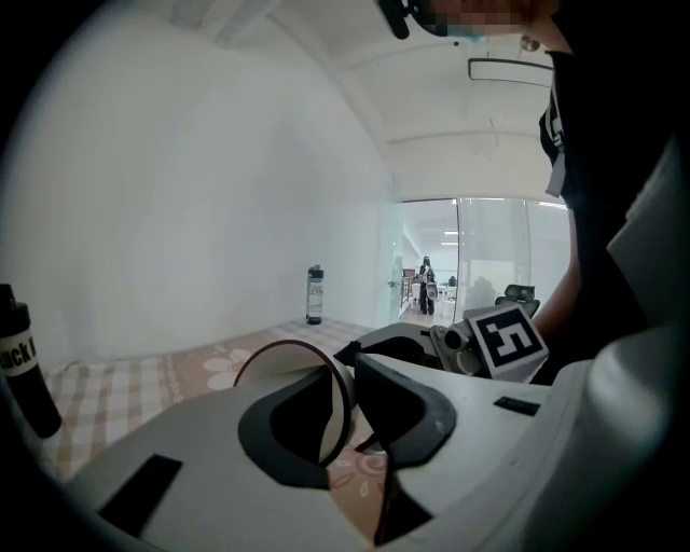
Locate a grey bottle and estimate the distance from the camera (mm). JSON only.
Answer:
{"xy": [314, 294], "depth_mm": 695}

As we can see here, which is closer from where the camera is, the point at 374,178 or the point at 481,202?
the point at 374,178

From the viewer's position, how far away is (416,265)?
3.19 m

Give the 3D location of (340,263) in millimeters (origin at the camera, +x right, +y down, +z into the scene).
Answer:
(-28, -71, 1031)

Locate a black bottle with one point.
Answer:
[25, 368]

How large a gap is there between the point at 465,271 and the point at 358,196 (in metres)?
2.28

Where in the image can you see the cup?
(297,359)

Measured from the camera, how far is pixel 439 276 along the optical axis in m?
2.94

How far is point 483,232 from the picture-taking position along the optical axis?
2.09 m

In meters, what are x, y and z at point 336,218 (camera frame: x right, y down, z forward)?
(-0.046, -0.348, 0.966)

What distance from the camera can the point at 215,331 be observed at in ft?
1.36

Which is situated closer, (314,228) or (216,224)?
(216,224)

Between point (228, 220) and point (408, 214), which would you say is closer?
point (228, 220)

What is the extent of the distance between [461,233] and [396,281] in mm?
1422

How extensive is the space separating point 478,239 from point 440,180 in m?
1.13

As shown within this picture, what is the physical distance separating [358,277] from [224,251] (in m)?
0.98

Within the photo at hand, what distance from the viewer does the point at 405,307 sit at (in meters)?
3.39

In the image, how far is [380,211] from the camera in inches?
63.81

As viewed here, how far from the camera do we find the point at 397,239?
2181 mm

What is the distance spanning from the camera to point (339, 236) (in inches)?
39.54
